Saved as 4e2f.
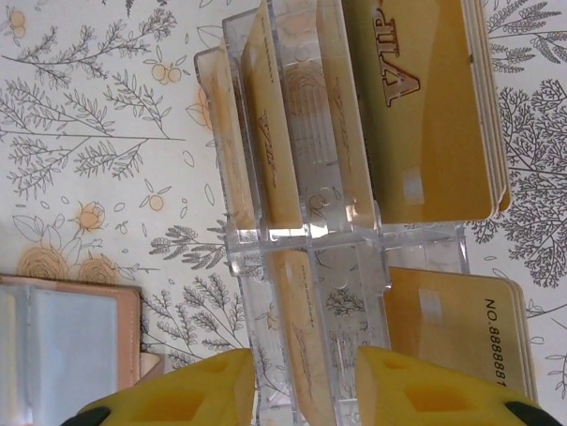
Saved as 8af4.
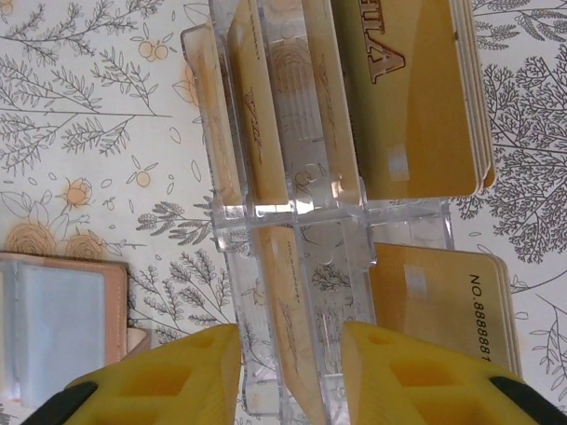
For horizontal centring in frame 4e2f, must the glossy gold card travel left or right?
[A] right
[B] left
[B]
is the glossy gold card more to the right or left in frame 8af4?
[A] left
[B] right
[B]
